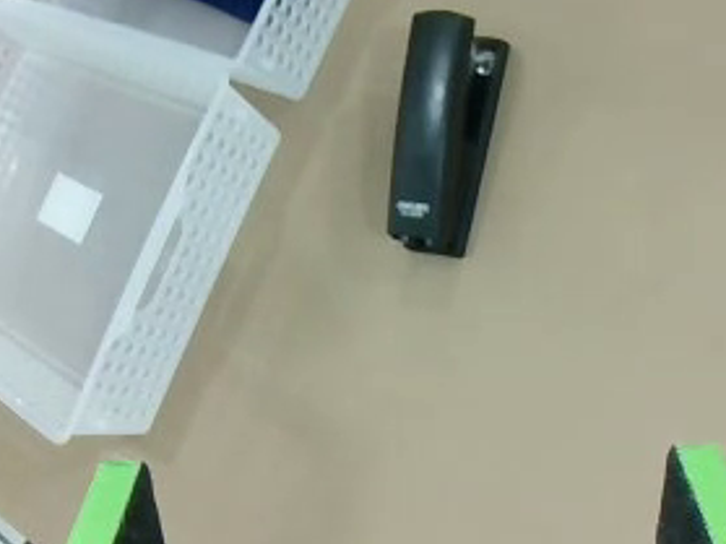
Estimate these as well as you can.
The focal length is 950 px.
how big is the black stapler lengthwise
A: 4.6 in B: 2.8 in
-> A
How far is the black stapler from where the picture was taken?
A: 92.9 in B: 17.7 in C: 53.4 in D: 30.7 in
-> B
